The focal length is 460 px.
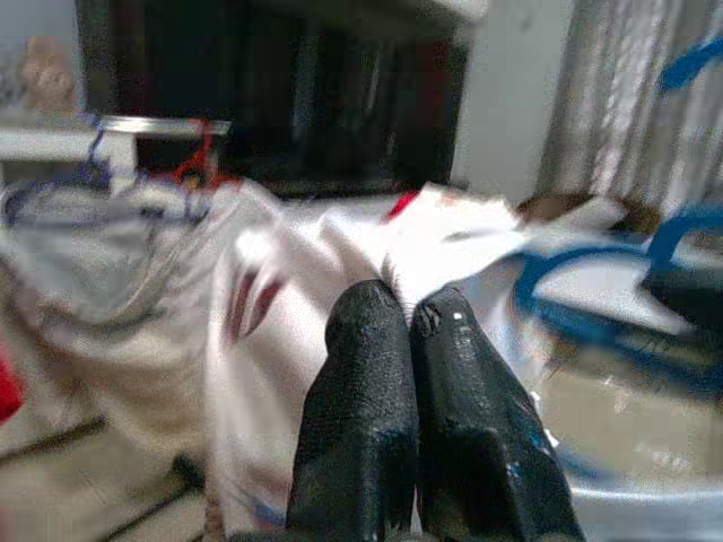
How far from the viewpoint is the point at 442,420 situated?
0.06 metres

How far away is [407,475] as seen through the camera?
0.193 ft

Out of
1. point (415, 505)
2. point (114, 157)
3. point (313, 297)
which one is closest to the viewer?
point (415, 505)

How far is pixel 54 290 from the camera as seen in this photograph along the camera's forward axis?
0.76m

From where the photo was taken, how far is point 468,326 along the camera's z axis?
0.07 metres

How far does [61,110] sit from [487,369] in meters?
1.48

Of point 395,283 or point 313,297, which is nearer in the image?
point 395,283

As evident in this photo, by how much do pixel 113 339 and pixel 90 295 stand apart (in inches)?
4.62

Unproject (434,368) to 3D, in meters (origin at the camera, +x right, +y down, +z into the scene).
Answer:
(0.010, 0.014, 0.068)

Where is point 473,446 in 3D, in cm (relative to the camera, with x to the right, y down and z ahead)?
(1.4, 2.2, 5.8)

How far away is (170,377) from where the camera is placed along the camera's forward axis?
2.530ft

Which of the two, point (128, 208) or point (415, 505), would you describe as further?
point (128, 208)

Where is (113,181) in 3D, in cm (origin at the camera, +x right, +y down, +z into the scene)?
(-41.7, -15.6, 75.4)

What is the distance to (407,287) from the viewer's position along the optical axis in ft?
0.28

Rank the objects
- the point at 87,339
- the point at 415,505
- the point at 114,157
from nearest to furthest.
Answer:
the point at 415,505 < the point at 87,339 < the point at 114,157

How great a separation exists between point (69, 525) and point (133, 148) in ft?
2.80

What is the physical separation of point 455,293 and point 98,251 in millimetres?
837

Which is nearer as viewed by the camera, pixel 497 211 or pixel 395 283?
pixel 395 283

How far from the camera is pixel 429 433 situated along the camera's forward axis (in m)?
0.06

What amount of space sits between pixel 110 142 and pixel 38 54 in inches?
13.23

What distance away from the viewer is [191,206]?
0.77 meters

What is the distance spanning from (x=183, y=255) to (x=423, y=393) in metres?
0.75

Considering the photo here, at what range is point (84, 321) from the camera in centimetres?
69.2
